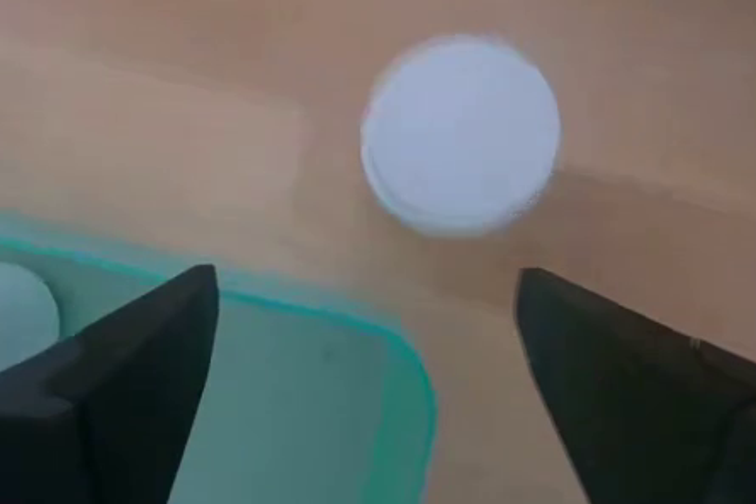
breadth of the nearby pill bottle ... 4cm
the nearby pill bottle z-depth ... 10cm
